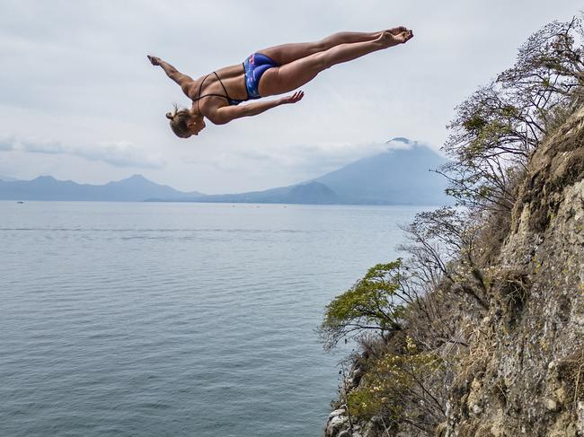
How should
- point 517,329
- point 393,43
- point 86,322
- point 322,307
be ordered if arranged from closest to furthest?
point 393,43 → point 517,329 → point 86,322 → point 322,307

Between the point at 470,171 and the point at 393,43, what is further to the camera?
the point at 470,171

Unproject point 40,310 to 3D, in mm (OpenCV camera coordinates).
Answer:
(-22096, 8143, 37938)

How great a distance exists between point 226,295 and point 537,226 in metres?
41.4

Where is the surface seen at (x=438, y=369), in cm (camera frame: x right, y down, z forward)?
(561, 580, 1658)

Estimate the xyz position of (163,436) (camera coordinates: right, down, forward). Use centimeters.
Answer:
(-608, 1037, 2048)

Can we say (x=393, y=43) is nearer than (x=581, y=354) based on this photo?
Yes

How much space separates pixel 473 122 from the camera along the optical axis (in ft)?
67.2

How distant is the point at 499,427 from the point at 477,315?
7.50 m

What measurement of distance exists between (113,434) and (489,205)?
20629mm

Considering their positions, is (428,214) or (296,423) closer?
(296,423)

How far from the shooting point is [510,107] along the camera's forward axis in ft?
62.4

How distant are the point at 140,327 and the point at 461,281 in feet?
97.1

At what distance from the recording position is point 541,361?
6172 millimetres

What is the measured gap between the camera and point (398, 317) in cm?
2670

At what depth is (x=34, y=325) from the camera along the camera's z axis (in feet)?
111

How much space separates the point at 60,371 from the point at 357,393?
708 inches

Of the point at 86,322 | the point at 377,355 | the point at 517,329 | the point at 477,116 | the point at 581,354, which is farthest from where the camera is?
the point at 86,322

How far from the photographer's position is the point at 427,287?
28.4m

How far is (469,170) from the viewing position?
20.5 metres

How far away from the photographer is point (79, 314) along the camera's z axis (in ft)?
122

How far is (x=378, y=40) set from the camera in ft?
12.7

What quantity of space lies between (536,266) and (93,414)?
2243cm
